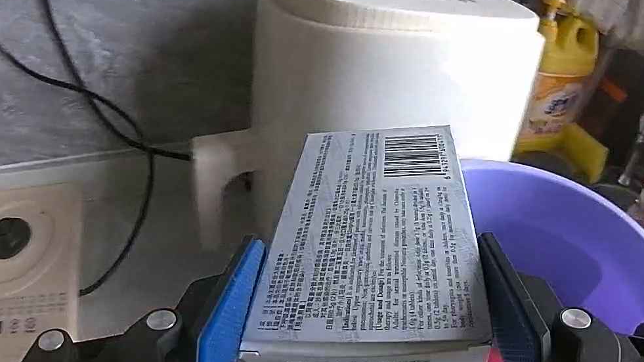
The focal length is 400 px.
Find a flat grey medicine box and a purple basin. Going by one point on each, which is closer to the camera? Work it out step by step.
Flat grey medicine box: at (374, 244), depth: about 11.4 cm
Purple basin: at (597, 237), depth: about 23.7 cm
Comparison: 11.4 < 23.7
Answer: flat grey medicine box
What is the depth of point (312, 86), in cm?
22.6
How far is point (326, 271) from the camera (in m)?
0.11
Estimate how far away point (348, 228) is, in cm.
12.0
